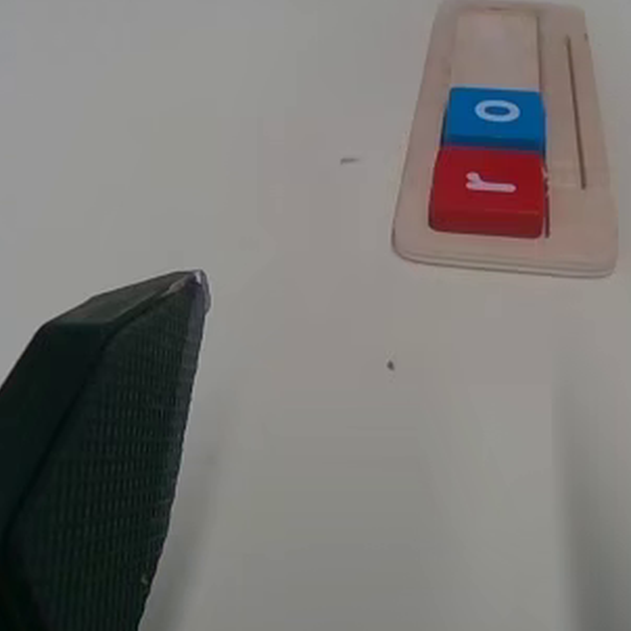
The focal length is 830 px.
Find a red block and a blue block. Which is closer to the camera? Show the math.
Red block: pixel (485, 191), depth ≈ 23.4 cm
Blue block: pixel (485, 118), depth ≈ 26.5 cm
Depths: 23.4 < 26.5
Closer: red block
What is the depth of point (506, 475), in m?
0.169
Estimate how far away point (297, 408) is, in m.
0.181
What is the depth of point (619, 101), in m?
0.298
